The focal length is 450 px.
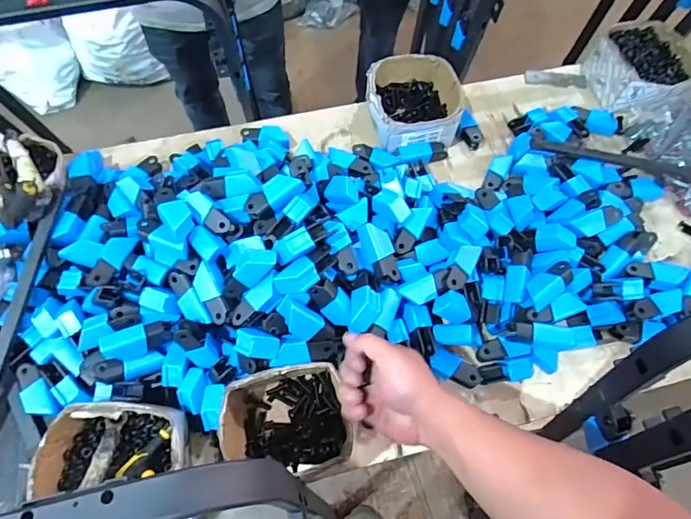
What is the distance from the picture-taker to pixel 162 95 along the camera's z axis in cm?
198.8

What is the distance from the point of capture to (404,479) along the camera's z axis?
1281mm

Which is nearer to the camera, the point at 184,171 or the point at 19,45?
the point at 184,171

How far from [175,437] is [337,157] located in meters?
0.512

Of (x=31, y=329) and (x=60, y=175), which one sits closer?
(x=31, y=329)

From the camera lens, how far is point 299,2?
2.291 m

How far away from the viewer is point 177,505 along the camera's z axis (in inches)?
12.68

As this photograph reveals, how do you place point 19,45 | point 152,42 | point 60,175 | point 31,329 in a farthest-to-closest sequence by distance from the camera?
point 19,45 → point 152,42 → point 60,175 → point 31,329

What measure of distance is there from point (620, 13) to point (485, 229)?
3.235 ft

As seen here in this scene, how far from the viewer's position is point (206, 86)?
1.309 metres

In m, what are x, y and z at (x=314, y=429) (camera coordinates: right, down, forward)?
(-0.041, 0.227, 0.605)

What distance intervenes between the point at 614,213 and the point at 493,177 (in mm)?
200

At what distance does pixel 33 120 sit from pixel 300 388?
0.873m

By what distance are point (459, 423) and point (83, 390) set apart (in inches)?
19.68

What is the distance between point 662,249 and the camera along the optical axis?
2.553ft

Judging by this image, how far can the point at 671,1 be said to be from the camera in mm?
1070

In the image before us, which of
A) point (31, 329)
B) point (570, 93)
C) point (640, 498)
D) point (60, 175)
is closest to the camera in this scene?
point (640, 498)

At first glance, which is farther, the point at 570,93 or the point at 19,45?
the point at 19,45

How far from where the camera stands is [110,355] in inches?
22.71

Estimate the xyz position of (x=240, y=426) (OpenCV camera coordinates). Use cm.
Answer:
(-14.1, 22.3, 60.5)

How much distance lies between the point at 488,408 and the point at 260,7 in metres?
1.043

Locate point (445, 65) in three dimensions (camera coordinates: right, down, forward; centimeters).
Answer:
(18.7, -36.2, 84.1)

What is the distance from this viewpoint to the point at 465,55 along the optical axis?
34.42 inches
